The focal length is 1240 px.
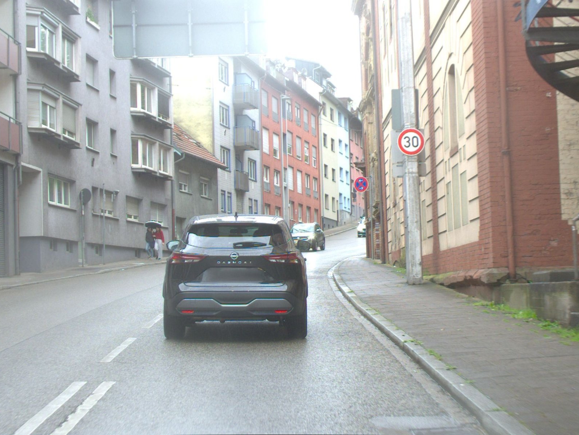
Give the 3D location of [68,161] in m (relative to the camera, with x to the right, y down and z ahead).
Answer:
(-8.56, -2.16, 48.02)

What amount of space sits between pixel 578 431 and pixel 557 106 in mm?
11708

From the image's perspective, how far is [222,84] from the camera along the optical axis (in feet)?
248

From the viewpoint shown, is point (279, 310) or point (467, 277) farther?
point (467, 277)

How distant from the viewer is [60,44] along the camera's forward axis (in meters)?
46.0

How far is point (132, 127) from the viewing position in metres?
57.9

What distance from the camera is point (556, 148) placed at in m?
19.7

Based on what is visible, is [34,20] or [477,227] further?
[34,20]

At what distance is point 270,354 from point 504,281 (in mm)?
5743

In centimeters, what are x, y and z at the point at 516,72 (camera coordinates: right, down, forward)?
(360, -227, 1971)

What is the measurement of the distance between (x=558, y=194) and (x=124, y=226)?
38280mm

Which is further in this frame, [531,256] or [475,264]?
[475,264]

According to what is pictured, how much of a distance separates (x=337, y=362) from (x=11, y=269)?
93.3 feet

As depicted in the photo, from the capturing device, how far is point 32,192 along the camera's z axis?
45766mm

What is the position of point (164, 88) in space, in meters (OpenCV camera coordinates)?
(-6.21, -6.35, 61.62)

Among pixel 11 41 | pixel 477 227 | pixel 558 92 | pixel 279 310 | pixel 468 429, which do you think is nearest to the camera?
pixel 468 429

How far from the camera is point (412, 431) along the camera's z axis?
955 centimetres

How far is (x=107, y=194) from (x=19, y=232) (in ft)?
40.3

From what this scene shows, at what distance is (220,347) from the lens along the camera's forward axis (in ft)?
48.5

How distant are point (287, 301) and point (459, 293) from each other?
1033 centimetres

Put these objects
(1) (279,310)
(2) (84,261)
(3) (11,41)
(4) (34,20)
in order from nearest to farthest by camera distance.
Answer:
(1) (279,310), (3) (11,41), (4) (34,20), (2) (84,261)

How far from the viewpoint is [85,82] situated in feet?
161

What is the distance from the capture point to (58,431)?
30.4 feet
